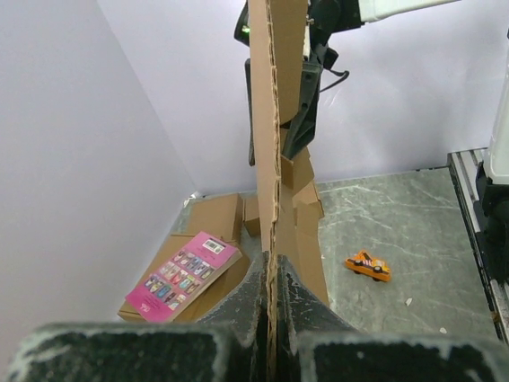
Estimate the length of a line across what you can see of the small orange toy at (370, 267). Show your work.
True span: about 8.1 cm
Edges: (352, 257), (390, 278)
Apparent span = sqrt((390 - 352)^2 + (278 - 257)^2) = 43 px
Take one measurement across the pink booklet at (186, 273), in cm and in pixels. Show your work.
True span: about 19.7 cm
Edges: (141, 315), (222, 240)
Apparent span = sqrt((222 - 141)^2 + (315 - 240)^2) = 110 px
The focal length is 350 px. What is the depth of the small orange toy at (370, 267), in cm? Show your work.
Distance = focal length * true span / apparent span = 350 * 8.1 / 43 = 65.9 cm
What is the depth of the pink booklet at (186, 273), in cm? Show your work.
Distance = focal length * true span / apparent span = 350 * 19.7 / 110 = 62.7 cm
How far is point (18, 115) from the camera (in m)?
0.591
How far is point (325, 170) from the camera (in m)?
0.955
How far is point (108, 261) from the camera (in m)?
0.762
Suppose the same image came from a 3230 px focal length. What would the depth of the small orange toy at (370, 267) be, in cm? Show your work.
Distance = focal length * true span / apparent span = 3230 * 8.1 / 43 = 608.4 cm
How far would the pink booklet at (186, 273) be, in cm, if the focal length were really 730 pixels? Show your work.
Distance = focal length * true span / apparent span = 730 * 19.7 / 110 = 130.7 cm
